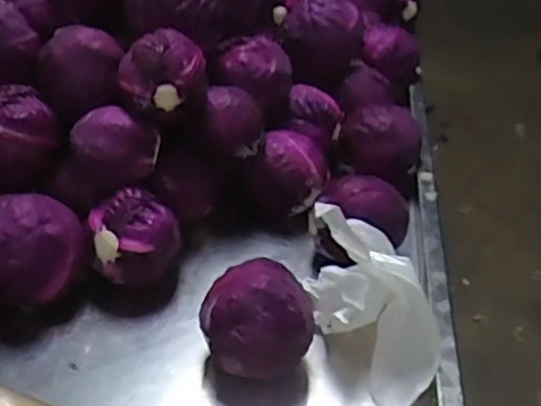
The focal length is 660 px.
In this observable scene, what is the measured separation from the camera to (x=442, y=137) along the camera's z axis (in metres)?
2.599

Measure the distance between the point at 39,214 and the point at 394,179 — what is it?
0.477 meters

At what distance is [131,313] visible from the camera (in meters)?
0.720

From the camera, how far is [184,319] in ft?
2.292

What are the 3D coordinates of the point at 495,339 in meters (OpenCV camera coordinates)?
(0.572, 0.351, 1.787)

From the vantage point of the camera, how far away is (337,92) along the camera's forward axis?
39.51 inches

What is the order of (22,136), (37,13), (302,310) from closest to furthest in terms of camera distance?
1. (302,310)
2. (22,136)
3. (37,13)

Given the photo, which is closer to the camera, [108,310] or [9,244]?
[9,244]

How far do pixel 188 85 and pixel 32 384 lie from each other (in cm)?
36.2

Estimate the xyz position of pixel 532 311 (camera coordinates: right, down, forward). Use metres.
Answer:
(0.669, 0.279, 1.812)

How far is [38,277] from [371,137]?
45.7cm

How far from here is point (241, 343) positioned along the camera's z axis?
595 mm

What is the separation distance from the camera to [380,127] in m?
0.891

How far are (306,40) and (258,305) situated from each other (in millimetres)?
492

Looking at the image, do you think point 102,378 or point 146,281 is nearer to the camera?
point 102,378

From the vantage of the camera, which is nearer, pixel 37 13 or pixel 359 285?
pixel 359 285

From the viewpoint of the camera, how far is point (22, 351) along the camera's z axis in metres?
0.670

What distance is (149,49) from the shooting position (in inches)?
27.84

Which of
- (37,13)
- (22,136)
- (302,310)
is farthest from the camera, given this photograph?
(37,13)

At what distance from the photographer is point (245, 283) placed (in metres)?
0.605

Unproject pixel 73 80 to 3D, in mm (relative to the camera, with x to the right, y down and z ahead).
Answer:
(-226, -142, 741)

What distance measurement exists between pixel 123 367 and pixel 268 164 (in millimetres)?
305

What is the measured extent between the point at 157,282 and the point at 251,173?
0.186 m
